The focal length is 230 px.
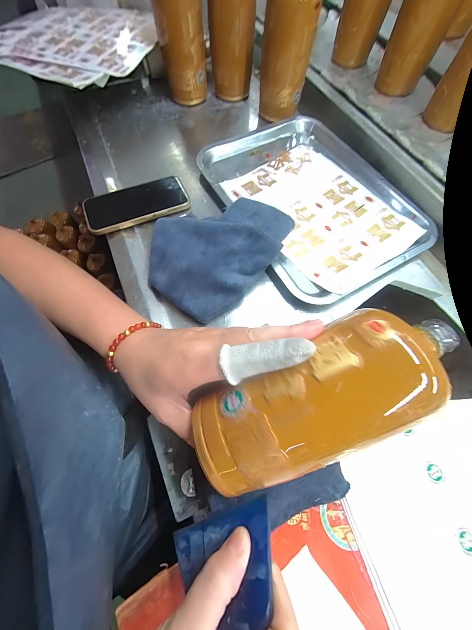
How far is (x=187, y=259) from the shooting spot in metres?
0.287

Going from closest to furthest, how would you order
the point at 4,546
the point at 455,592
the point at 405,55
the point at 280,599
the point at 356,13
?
the point at 4,546 → the point at 280,599 → the point at 455,592 → the point at 405,55 → the point at 356,13

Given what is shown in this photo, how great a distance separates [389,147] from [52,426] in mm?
563

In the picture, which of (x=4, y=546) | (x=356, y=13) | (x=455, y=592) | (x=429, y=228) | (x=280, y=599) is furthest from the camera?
(x=356, y=13)

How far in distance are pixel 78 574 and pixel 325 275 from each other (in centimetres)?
35.9

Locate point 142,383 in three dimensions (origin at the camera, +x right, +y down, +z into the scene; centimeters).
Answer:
(-7.3, 5.4, 17.7)

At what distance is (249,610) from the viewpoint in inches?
5.40

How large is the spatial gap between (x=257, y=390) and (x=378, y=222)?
1.197 feet

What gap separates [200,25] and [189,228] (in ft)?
1.468

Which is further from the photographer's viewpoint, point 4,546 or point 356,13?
point 356,13

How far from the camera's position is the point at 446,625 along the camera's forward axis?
0.187m

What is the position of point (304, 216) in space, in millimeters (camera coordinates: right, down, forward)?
(112, -161, 371)

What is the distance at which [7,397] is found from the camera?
12.4 centimetres

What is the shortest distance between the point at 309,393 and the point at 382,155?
45.3 cm

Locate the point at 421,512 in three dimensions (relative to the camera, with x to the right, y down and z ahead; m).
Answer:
(0.179, 0.190, 0.217)

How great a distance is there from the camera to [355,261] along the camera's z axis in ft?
1.091

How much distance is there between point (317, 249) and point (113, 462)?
1.154 feet

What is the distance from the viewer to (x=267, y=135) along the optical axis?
0.441 metres

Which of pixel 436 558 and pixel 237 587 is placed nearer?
pixel 237 587

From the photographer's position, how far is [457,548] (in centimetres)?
20.5

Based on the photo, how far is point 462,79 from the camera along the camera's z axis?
35.6 cm

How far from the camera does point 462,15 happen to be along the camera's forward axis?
37.0cm

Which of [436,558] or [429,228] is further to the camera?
[429,228]
